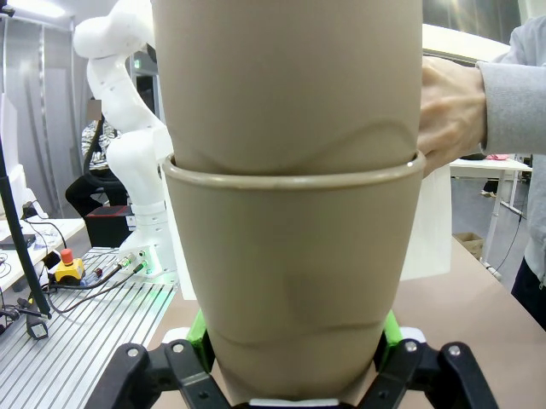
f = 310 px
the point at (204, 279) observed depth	85 millimeters
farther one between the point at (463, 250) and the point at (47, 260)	The point at (47, 260)
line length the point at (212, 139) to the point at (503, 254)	3134 millimeters
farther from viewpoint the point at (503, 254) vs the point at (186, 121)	The point at (503, 254)
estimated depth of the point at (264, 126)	61 millimeters
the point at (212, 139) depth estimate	66 millimeters
